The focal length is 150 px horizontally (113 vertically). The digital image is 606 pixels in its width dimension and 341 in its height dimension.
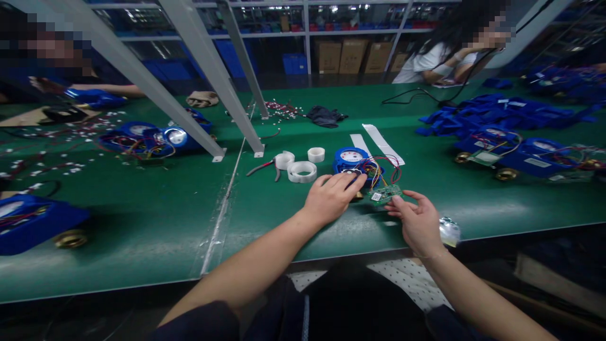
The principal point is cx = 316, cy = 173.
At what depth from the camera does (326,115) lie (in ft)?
2.095

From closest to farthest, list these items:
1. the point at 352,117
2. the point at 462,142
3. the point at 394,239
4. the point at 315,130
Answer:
the point at 394,239, the point at 462,142, the point at 315,130, the point at 352,117

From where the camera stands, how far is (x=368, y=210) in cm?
38.9

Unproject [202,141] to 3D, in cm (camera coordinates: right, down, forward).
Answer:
(-34.0, -12.6, 43.9)

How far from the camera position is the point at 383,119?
2.254 ft

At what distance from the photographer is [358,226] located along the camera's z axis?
0.337 m

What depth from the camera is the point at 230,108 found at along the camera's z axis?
0.354m

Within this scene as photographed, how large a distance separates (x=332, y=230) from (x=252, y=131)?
0.429m

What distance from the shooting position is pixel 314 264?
0.414 meters

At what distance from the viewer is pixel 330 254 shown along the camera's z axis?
0.981 feet

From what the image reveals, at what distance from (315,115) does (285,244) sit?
646 mm

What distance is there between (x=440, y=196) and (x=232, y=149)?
0.696 m

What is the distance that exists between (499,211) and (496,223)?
52 mm

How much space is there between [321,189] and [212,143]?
1.384ft

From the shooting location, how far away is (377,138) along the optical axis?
22.81 inches

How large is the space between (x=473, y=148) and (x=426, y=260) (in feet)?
1.501

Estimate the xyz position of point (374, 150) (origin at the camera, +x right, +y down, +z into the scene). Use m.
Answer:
(0.208, -0.111, 0.528)

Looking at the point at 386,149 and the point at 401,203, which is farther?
the point at 386,149

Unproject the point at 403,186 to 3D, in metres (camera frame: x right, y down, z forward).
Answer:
(0.254, 0.052, 0.427)

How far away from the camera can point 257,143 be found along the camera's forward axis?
49.0cm

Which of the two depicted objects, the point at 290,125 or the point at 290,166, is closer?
the point at 290,166

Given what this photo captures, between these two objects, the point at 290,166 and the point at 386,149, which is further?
the point at 386,149

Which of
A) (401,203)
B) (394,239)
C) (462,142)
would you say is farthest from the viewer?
(462,142)
